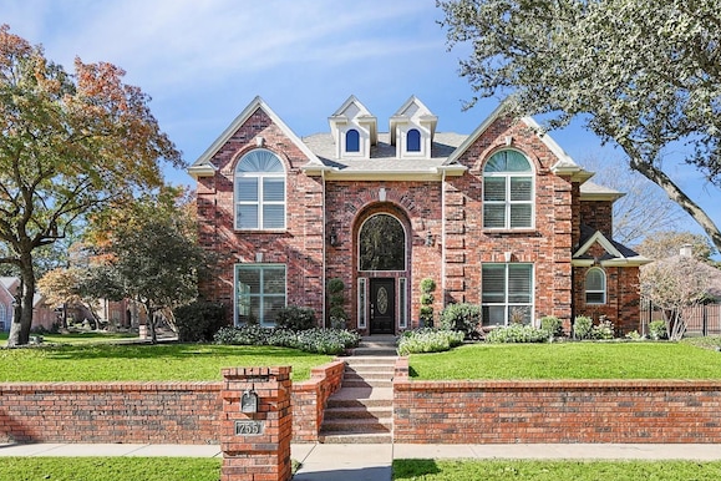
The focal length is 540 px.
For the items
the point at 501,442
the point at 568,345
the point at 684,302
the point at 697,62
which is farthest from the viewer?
the point at 684,302

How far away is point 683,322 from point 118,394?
27.0 metres

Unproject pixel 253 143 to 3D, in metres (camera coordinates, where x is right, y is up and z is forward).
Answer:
(-3.72, 3.36, 18.93)

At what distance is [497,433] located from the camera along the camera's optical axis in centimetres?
885

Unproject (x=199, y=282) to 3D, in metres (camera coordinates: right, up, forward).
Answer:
(-5.51, -1.43, 18.79)

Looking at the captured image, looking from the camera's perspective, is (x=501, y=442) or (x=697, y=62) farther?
(x=697, y=62)

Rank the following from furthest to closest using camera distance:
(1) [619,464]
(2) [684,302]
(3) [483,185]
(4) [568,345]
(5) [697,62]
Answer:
(2) [684,302]
(3) [483,185]
(4) [568,345]
(5) [697,62]
(1) [619,464]

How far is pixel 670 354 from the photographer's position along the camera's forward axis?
13210 millimetres

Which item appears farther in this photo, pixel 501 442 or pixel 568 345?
pixel 568 345

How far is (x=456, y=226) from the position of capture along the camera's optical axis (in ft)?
61.2

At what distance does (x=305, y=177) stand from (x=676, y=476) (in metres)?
14.4

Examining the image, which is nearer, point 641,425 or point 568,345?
point 641,425

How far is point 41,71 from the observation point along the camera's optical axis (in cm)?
1605

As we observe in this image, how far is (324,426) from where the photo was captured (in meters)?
9.40

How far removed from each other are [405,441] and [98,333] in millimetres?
38425

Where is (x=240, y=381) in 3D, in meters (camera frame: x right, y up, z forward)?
(-1.41, -1.66, 6.45)

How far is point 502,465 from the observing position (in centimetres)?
726

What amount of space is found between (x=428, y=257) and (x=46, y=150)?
11976 millimetres

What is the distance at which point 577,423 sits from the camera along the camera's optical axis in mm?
8861

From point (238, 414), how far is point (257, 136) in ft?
45.7

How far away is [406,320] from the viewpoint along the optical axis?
1951 centimetres

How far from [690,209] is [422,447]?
523 inches

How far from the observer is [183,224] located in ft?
77.5
